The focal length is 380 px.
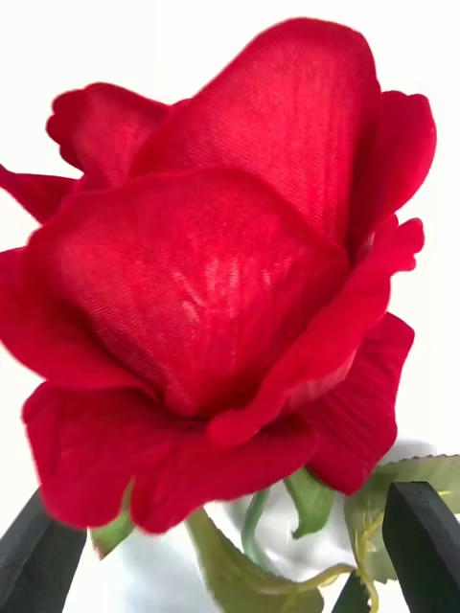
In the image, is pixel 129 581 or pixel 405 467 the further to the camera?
pixel 129 581

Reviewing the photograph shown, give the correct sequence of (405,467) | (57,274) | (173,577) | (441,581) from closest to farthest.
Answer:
(57,274) → (441,581) → (405,467) → (173,577)

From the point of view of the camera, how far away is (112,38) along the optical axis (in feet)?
0.363

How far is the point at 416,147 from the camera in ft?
0.178

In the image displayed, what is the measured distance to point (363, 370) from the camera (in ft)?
0.277

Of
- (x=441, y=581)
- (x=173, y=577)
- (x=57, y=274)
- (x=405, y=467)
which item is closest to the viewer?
(x=57, y=274)

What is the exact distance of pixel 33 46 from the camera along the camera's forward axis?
11.3 cm

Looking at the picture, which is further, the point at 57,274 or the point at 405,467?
the point at 405,467

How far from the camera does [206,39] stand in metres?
0.108

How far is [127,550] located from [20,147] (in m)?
0.132

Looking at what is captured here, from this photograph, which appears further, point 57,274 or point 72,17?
point 72,17

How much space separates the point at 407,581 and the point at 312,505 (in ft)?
0.116

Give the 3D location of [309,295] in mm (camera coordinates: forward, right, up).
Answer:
(51, 11, 2)

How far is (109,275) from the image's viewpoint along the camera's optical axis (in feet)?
0.165

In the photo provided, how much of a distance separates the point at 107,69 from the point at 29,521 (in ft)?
0.401

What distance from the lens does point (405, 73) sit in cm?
10.3

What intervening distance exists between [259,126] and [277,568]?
0.124 meters

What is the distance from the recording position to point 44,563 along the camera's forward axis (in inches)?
3.08

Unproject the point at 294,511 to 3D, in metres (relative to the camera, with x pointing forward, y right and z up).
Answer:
(0.114, 0.021, -0.062)

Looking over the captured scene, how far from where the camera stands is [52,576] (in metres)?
0.081

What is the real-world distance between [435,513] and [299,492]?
3.2cm

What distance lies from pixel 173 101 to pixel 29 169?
0.049 meters

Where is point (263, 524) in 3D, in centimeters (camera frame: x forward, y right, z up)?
(11.5, 1.2, -6.7)
